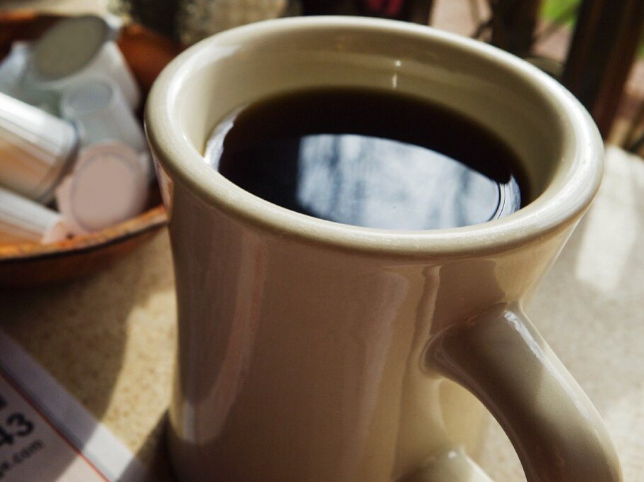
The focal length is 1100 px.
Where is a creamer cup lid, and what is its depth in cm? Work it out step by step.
Pixel: (103, 188)
Endpoints: (67, 224), (137, 154)
Size in pixels = √((137 − 67)² + (224 − 154)²) = 99 px
Actual size ≈ 2.5 cm
Depth = focal length × actual size ÷ size in pixels = 1100 × 2.5 ÷ 99 = 27.8 cm
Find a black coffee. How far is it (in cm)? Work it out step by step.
Pixel: (369, 160)
Endpoints: (209, 139), (524, 181)
Size in pixels = √((524 − 209)² + (181 − 139)²) = 318 px
Actual size ≈ 6.6 cm
Depth = focal length × actual size ÷ size in pixels = 1100 × 6.6 ÷ 318 = 22.8 cm
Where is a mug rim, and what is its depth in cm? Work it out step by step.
Pixel: (361, 237)
Endpoints: (148, 131), (601, 178)
Size in pixels = √((601 − 148)² + (178 − 131)²) = 455 px
Actual size ≈ 7.9 cm
Depth = focal length × actual size ÷ size in pixels = 1100 × 7.9 ÷ 455 = 19.1 cm
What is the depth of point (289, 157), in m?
0.23
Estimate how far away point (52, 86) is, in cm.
31.5
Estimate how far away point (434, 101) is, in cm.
23.1
